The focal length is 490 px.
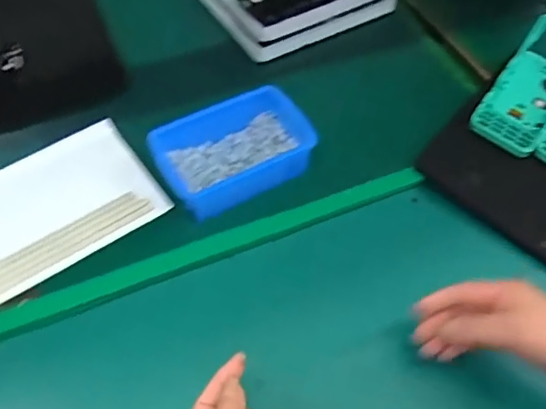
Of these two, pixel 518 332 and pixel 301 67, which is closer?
pixel 518 332

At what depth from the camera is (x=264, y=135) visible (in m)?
0.542

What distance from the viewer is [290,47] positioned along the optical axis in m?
0.628

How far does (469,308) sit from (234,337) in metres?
0.239

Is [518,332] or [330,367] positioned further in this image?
[330,367]

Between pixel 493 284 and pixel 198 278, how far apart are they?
27.9 centimetres

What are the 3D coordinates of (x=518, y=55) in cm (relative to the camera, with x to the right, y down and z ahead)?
(30.2, -18.3, 58.8)

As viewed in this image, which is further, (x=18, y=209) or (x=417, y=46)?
(x=417, y=46)

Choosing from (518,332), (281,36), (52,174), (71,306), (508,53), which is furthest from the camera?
(508,53)

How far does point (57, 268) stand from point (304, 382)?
0.261m

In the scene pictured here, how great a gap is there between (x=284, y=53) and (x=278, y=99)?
12.3 cm

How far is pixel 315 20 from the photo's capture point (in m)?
0.629

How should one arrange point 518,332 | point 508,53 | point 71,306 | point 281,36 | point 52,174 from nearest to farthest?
point 518,332, point 71,306, point 52,174, point 281,36, point 508,53

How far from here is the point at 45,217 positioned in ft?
1.697

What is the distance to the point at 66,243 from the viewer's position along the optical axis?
495 millimetres

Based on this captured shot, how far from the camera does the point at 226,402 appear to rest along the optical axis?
1.103ft

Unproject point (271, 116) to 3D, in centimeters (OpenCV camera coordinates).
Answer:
(-0.1, -9.6, 54.3)

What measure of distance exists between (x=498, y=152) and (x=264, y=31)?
31.2cm

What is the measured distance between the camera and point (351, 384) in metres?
0.493

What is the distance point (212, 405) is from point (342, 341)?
0.607 ft

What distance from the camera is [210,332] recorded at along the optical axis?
0.510 metres

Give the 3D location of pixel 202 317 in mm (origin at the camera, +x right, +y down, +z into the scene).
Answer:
(-71, 115, 509)

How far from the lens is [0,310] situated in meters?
0.454
